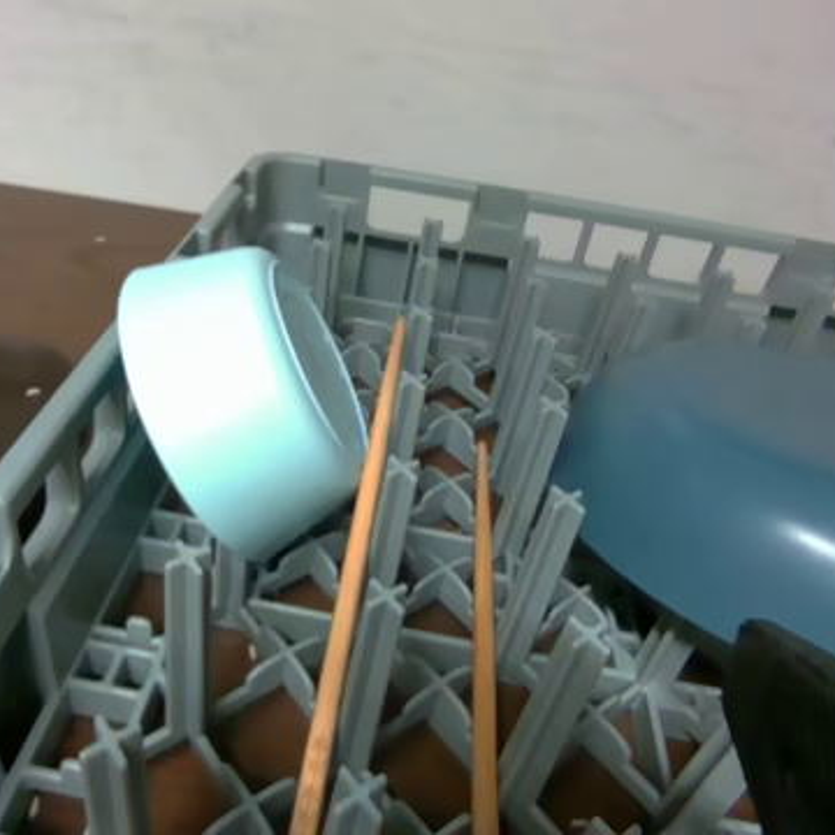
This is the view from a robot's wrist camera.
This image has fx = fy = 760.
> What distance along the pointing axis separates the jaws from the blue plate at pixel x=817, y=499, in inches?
The blue plate at pixel x=817, y=499 is 4.8 in ahead.
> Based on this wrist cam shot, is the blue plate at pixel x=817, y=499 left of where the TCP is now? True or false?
false
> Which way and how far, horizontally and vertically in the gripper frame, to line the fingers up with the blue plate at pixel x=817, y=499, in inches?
It's 5.5 in to the right and 1.8 in down in the gripper's frame.
